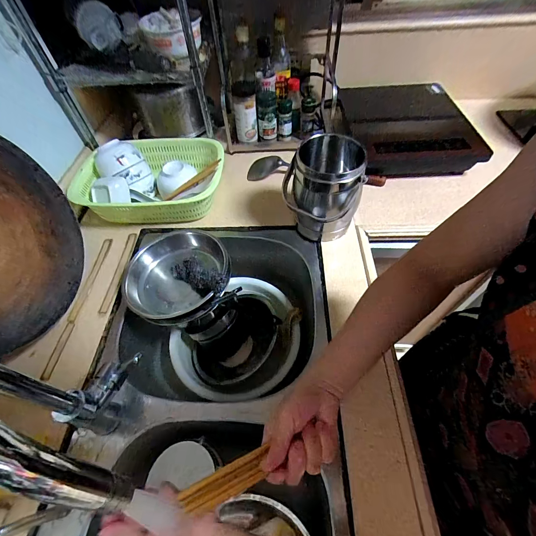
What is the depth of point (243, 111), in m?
0.77
